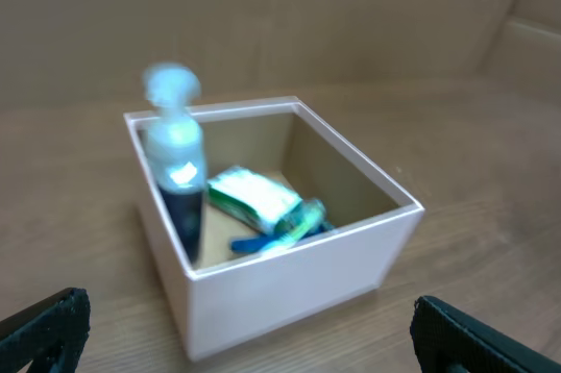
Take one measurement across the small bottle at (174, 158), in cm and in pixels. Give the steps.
Actual size ≈ 13.9 cm
Opposite edges: (167, 64), (182, 243)
Size in the image = sqrt((182 - 167)^2 + (243 - 64)^2) = 180 px
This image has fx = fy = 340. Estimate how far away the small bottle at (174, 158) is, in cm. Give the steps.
Distance = focal length * actual size / size in the image = 340 * 13.9 / 180 = 26.3 cm
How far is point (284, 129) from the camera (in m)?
0.396
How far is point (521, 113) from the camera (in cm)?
70.1
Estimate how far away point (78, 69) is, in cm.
49.4
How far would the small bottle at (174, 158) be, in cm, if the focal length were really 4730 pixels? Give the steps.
Distance = focal length * actual size / size in the image = 4730 * 13.9 / 180 = 365.3 cm
